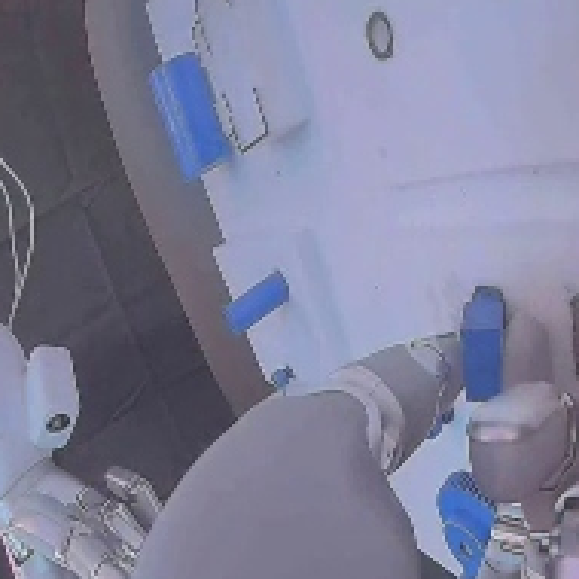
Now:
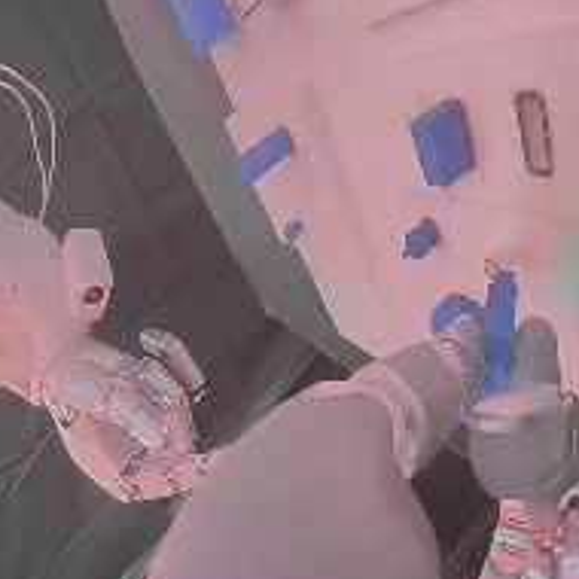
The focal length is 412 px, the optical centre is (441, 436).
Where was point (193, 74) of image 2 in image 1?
[184, 194]
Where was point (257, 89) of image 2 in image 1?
[252, 229]
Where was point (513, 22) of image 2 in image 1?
[574, 211]
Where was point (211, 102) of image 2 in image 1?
[202, 230]
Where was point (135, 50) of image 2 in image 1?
[127, 156]
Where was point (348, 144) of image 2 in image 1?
[353, 305]
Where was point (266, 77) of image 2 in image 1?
[263, 216]
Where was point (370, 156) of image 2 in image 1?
[378, 323]
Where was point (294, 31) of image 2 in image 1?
[299, 174]
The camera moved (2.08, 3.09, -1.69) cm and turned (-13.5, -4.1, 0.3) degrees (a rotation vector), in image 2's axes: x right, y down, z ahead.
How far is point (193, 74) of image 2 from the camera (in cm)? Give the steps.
Same point in image 1: (184, 194)
Lens distortion: too large to triangulate
Depth ≈ 31.2 cm
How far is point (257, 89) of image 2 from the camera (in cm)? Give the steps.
Same point in image 1: (252, 229)
Lens distortion: too large to triangulate
Depth ≈ 24.0 cm
